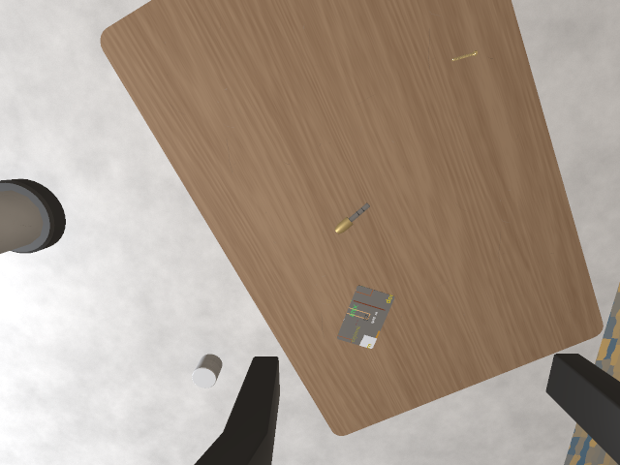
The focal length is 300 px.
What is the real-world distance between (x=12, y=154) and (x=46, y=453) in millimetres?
461

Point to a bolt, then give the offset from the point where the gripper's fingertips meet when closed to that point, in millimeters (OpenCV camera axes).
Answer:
[466, 55], offset (143, -232, 249)

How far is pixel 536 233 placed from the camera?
0.386 metres

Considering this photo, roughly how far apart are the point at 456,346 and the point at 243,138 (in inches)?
15.79

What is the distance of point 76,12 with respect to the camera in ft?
1.059

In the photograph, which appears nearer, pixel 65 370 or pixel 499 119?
pixel 499 119

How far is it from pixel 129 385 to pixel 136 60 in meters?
0.435

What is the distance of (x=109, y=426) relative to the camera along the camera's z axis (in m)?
0.463

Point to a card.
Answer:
(365, 317)

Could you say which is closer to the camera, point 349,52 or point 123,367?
point 349,52

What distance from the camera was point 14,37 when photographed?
329 millimetres

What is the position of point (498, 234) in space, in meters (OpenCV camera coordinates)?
(0.241, 0.003, 0.386)

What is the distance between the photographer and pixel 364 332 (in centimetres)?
42.0

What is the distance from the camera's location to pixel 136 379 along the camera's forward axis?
0.441 metres

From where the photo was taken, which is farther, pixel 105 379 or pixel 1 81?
pixel 105 379

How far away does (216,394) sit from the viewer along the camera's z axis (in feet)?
1.470

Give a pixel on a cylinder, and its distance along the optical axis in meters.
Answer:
(207,371), 0.403 meters

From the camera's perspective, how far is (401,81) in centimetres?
34.0

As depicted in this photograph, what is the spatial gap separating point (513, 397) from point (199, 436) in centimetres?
48.1

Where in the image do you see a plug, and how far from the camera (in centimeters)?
[348,221], 36.8 centimeters

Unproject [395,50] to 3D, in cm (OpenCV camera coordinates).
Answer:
(9.4, -20.0, 33.2)
